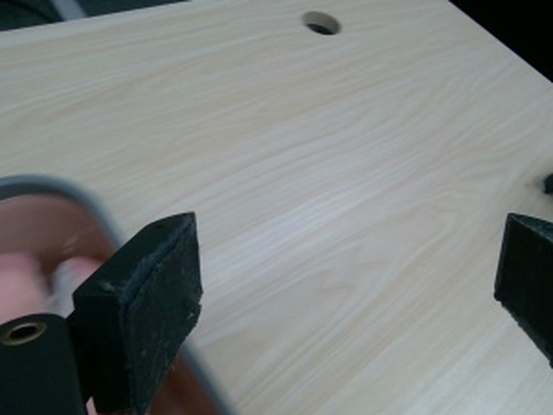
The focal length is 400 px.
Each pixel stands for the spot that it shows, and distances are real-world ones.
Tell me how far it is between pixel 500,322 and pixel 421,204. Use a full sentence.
Pixel 421,204 lies at a distance from pixel 500,322 of about 0.118 meters.
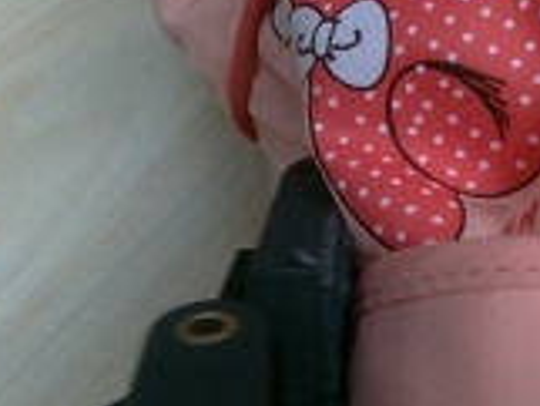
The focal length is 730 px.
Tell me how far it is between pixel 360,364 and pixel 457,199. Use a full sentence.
Pixel 457,199 lies at a distance from pixel 360,364 of about 0.022 meters.
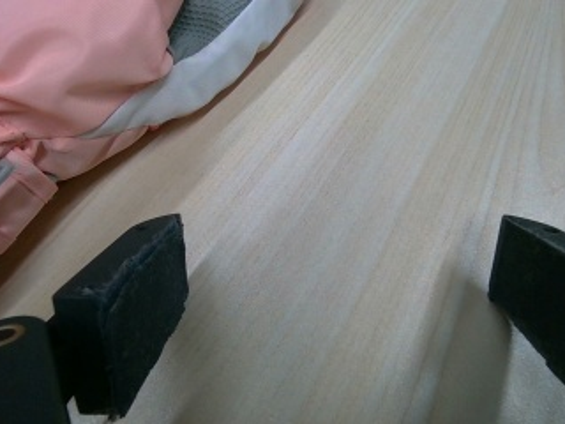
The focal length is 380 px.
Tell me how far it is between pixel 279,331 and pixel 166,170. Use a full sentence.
Pixel 166,170 lies at a distance from pixel 279,331 of about 0.061 meters.
